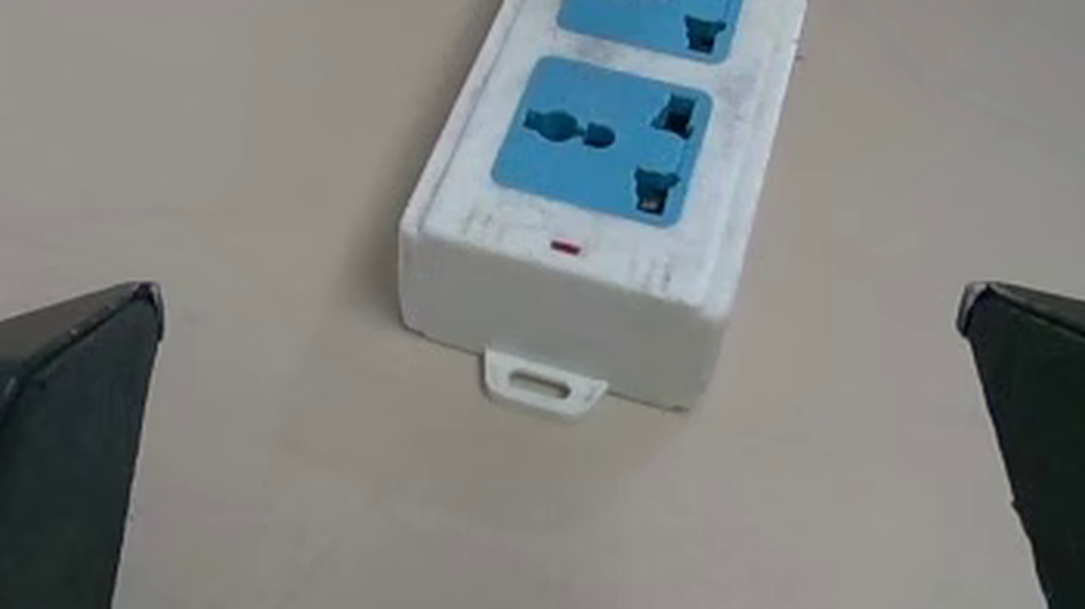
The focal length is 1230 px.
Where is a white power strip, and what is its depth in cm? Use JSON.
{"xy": [576, 224], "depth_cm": 21.6}
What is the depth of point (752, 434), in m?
0.225
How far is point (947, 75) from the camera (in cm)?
28.0
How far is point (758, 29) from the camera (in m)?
0.246
